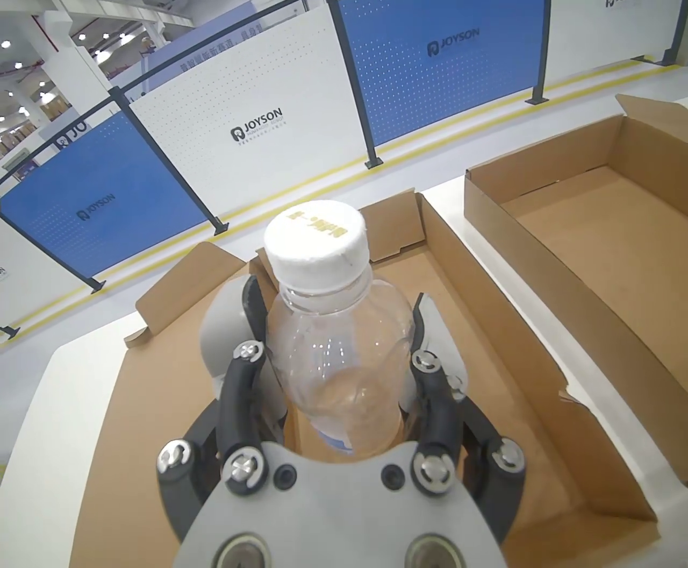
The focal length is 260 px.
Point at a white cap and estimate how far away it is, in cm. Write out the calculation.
Position in the image: (316, 243)
Opposite edges: (267, 255), (366, 239)
Size in the image = √((366 - 267)² + (255 - 239)²) = 100 px
True size ≈ 3.4 cm
Distance = focal length · true size / size in the image = 260 · 3.4 / 100 = 8.8 cm
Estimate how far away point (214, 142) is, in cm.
190.5
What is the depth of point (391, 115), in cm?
200.5
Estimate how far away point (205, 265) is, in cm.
32.1
